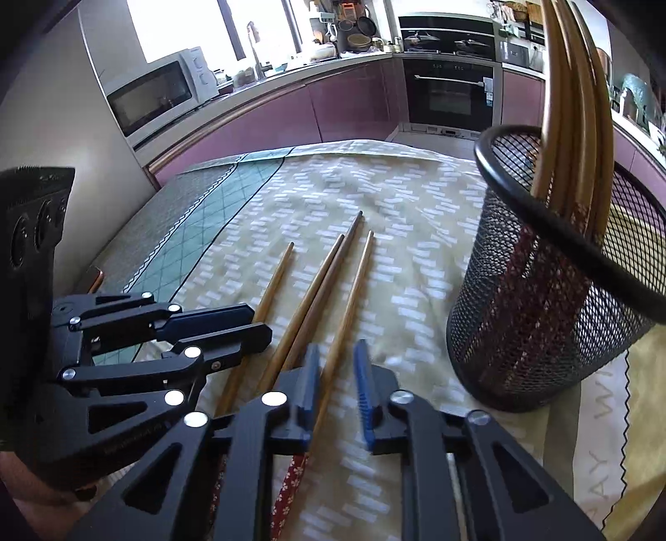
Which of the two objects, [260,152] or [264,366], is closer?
[264,366]

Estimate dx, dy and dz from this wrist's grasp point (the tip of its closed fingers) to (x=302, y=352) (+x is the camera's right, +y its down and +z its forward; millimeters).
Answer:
(-18, -2, 5)

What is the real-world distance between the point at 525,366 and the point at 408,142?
2.221 metres

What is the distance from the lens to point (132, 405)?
0.062 m

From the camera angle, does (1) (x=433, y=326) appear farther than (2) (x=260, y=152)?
No

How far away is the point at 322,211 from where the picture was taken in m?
0.206

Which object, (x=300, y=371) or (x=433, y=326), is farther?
(x=433, y=326)

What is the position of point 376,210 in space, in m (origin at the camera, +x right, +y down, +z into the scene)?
(0.033, -0.061, 0.193)

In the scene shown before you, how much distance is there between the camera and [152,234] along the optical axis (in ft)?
0.880

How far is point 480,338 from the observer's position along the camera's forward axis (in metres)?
0.089

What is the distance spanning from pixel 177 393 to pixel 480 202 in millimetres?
231

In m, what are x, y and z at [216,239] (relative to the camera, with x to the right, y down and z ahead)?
(-0.110, -0.046, 0.218)

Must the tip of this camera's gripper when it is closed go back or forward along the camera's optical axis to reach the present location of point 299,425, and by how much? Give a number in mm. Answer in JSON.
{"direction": "back", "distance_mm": 57}

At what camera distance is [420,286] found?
0.472 feet

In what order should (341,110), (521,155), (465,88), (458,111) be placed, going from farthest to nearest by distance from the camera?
(458,111)
(465,88)
(341,110)
(521,155)

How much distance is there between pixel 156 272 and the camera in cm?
21.3

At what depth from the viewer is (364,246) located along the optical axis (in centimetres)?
16.9

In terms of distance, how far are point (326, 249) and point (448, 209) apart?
3.97 inches

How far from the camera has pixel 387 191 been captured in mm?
204

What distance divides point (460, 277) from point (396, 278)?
0.132 ft

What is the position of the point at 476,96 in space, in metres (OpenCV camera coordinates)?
(1.157, -1.562, 1.398)

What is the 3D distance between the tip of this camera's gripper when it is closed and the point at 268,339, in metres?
0.039

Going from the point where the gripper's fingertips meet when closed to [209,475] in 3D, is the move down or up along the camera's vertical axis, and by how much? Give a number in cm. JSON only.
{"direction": "down", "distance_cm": 1.9}

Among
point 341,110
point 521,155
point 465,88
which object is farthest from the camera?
point 465,88

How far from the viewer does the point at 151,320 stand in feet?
0.366

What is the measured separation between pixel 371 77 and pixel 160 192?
1.651 meters

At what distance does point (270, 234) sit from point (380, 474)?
185 millimetres
